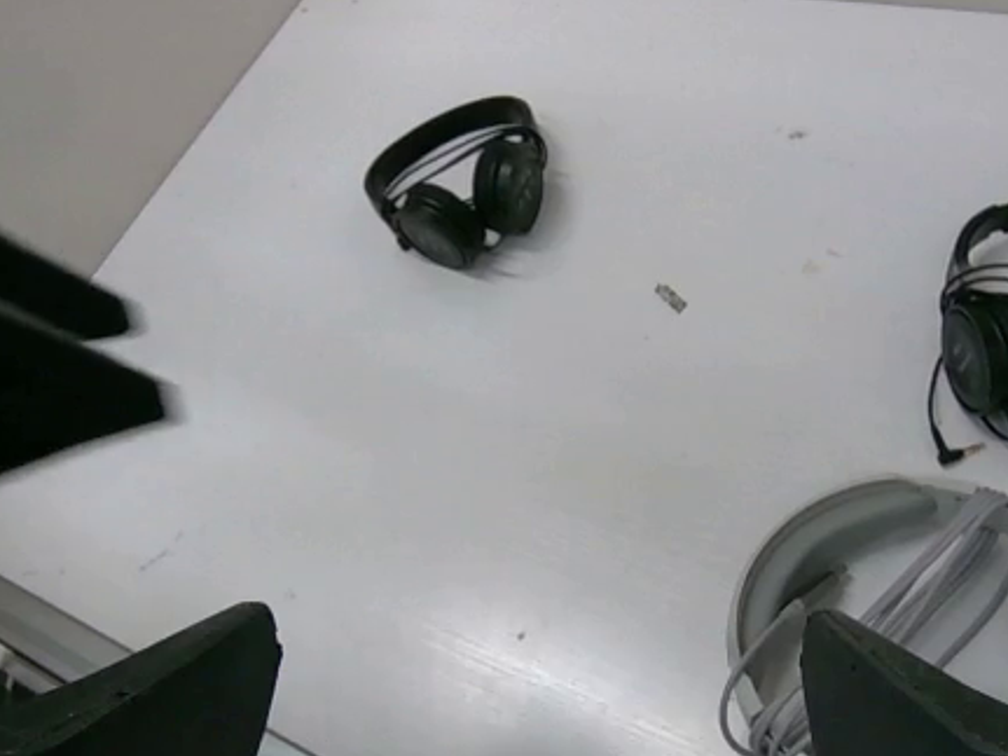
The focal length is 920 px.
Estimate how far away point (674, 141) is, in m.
0.72
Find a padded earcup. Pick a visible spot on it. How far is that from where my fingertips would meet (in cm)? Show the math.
Where the fingertips would meet: at (533, 628), depth ~ 14.9 cm
Padded earcup: at (511, 165), depth ~ 66.9 cm
Ahead = object depth - fingertip depth = 66.9 - 14.9 = 52.0 cm
Right of the fingertips ~ -3.7 cm
Down from the fingertips ~ -27.1 cm
Total distance = sqrt(ahead**2 + right**2 + down**2) = sqrt(52.0**2 + (-3.7)**2 + (-27.1)**2) = 58.8 cm
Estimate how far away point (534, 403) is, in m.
0.65
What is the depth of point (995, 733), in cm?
9.2
